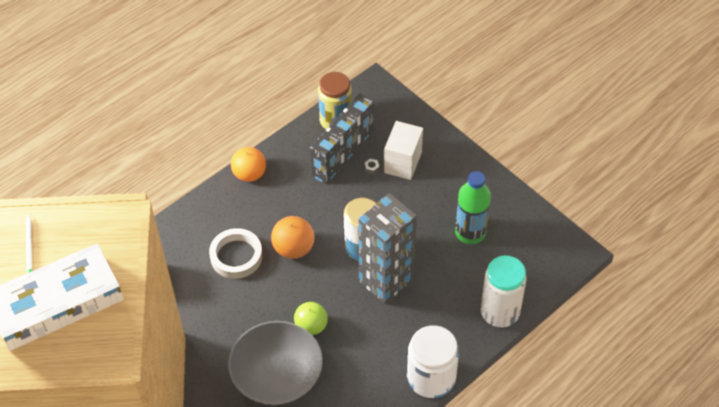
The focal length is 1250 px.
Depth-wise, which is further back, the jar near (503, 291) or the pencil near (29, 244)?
The jar.
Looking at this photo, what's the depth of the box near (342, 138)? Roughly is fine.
Approx. 2.4 meters.
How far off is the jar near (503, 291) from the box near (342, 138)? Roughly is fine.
Approx. 0.5 meters.
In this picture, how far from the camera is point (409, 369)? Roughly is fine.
Approx. 2.2 meters.
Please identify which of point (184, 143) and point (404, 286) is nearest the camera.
Point (404, 286).
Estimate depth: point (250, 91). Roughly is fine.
Approx. 3.8 meters.
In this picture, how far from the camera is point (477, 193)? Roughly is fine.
Approx. 2.3 meters.
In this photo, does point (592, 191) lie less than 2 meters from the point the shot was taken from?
Nope.
